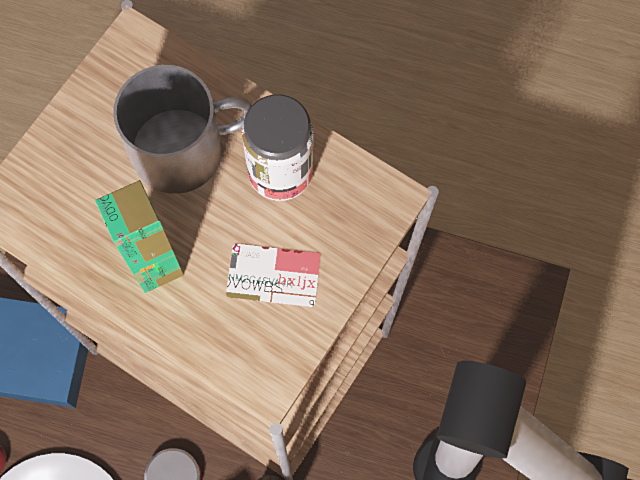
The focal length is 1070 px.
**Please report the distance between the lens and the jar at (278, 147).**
94.9 cm

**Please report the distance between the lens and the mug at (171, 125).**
108.1 cm

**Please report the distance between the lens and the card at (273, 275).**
104.1 cm

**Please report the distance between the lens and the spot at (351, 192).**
106.7 cm

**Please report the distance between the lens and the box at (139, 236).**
88.3 cm

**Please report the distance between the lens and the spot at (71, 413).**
170.4 cm

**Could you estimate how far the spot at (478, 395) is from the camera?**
107.5 cm

